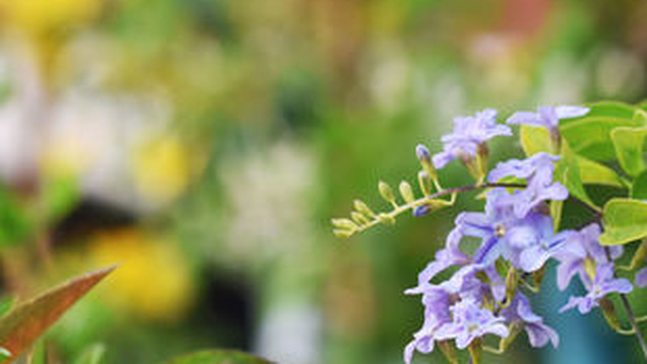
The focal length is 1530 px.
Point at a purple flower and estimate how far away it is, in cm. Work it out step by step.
Location: (508, 234)
Edges: (456, 221), (558, 244)
Size in pixels = sqrt((558 - 456)^2 + (244 - 221)^2) = 105 px
True size: about 1.7 cm
Depth = focal length * true size / size in pixels = 1530 * 1.7 / 105 = 24.8 cm
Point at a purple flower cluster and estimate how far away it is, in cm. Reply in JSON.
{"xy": [519, 246], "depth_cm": 24.8}
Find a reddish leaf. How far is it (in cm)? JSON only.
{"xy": [23, 331], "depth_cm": 27.2}
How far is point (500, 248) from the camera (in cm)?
25.1
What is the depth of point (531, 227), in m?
0.251
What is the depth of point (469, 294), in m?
0.252
